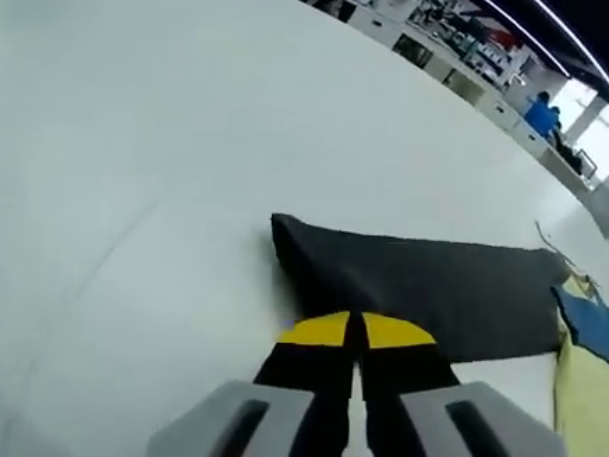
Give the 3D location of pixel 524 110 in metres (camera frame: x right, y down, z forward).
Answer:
(2.007, -1.050, 1.988)

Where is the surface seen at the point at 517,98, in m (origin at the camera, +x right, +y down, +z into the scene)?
(2.035, -1.228, 2.083)

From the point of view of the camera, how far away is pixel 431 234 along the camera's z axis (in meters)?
0.28

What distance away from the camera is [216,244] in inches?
7.35

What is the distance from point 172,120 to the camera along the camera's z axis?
239 mm

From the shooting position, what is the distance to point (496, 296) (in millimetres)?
240

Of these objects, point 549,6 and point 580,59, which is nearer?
point 549,6

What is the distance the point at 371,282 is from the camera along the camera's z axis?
194 mm

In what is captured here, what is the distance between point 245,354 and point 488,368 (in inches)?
7.45

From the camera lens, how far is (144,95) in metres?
0.24

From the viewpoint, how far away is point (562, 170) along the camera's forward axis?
6.430ft

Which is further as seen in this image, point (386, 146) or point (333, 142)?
point (386, 146)

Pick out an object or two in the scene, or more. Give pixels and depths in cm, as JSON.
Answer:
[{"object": "dark grey sleeve", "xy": [429, 296], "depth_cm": 21.2}]

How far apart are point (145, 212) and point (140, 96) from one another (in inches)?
5.66

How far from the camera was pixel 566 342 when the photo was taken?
0.22 meters

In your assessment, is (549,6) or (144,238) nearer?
(144,238)

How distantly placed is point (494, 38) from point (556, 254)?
659.9 cm

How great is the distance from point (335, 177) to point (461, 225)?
0.541 feet
